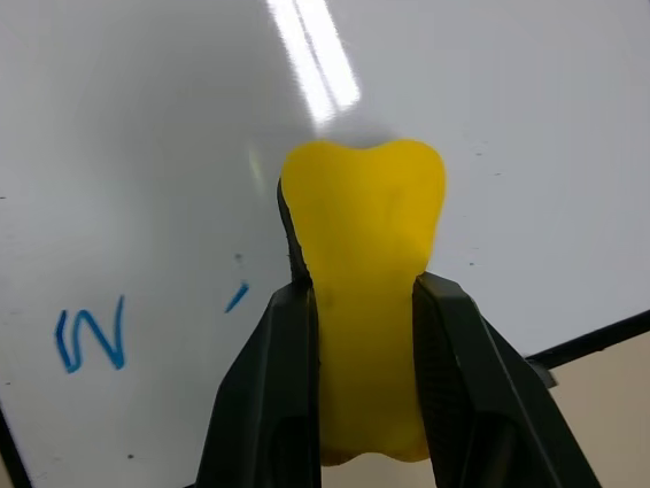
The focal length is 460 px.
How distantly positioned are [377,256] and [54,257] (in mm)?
97

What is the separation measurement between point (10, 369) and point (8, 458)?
0.086 feet

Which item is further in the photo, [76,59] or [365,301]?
[76,59]

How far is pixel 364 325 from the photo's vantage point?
0.09m

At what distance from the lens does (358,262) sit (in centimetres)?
9.0

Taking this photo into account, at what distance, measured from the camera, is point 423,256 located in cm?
9.3

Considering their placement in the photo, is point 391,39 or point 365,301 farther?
point 391,39

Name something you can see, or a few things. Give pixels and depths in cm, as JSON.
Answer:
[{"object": "eraser", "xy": [363, 222], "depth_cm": 9.1}, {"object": "whiteboard", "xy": [128, 114], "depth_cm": 12.8}]

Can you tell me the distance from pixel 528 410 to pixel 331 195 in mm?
51

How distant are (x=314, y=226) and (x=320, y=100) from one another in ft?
0.16

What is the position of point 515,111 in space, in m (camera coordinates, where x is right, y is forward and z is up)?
(0.053, 0.127, 0.037)

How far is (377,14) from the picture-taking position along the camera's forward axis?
12.5cm

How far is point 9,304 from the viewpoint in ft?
0.42

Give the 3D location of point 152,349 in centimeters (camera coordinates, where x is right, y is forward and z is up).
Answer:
(-5.1, 13.2, -3.1)

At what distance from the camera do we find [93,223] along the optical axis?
13.0 cm

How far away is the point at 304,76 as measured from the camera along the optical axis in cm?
12.5

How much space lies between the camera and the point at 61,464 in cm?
13.0
